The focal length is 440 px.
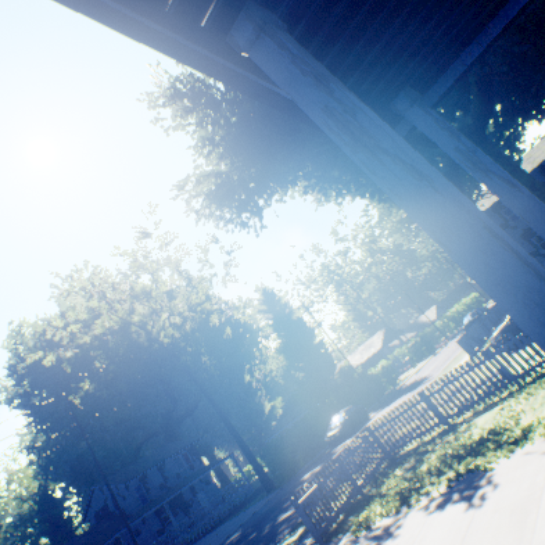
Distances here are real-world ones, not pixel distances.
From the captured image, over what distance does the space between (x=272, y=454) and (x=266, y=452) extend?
434 millimetres

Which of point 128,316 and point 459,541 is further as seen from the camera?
point 128,316

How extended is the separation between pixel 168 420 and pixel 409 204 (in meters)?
69.1

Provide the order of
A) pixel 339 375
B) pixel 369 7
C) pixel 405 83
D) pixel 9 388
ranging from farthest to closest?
pixel 9 388 > pixel 339 375 > pixel 405 83 > pixel 369 7

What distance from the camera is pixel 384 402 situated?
40.1m

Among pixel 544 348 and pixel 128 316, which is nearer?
pixel 544 348

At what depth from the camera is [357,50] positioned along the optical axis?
11.0 feet

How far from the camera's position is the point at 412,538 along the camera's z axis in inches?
337

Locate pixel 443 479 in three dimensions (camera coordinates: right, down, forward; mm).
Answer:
(3618, 4459, 10405)

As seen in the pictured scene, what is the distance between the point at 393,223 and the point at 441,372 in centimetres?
1161

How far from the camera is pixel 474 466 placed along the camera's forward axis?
31.4 feet

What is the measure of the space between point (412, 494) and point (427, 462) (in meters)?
1.69

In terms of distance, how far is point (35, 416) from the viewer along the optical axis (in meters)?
59.9

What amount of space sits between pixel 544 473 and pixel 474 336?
894 inches

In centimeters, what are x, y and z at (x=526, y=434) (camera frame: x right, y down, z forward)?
(495, 318, 964)

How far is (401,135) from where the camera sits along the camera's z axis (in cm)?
500

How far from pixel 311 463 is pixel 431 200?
3388 centimetres

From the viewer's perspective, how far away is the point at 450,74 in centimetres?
466

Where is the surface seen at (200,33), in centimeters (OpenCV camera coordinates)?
(-60, -194, 345)

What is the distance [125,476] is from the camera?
47.1m

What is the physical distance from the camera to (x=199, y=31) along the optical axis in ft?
11.2

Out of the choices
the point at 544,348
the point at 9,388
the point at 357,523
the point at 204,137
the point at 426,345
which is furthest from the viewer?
the point at 9,388

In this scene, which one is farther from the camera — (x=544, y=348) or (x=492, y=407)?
(x=492, y=407)
